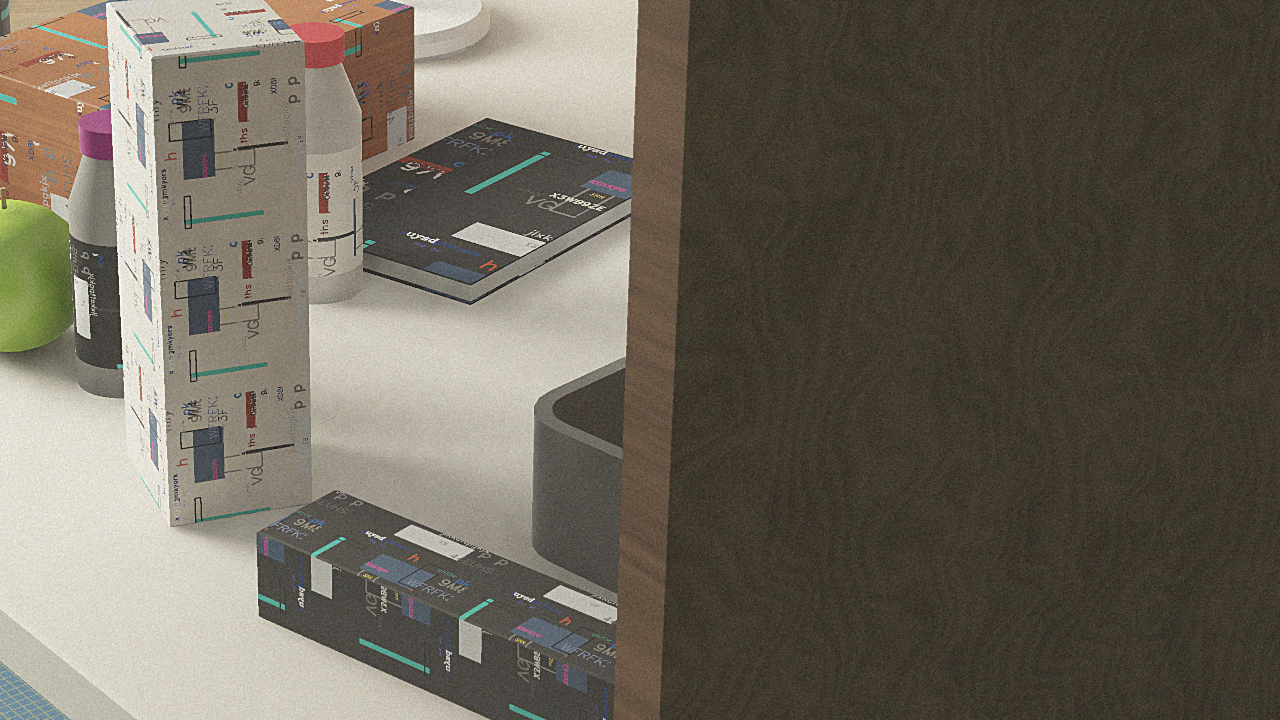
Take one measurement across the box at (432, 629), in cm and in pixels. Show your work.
Real size ≈ 6.1 cm
Edge pixels: (411, 683), (468, 543)
Apparent size = √((468 - 411)² + (683 - 543)²) = 151 px
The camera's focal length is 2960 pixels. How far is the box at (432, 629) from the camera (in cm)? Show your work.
Depth = focal length · real size / apparent size = 2960 · 6.1 / 151 = 119.6 cm
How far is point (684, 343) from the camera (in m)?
0.795
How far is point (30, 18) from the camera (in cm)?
295.5
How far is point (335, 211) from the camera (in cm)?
145.1
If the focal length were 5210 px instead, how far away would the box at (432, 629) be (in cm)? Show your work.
Depth = focal length · real size / apparent size = 5210 · 6.1 / 151 = 210.5 cm
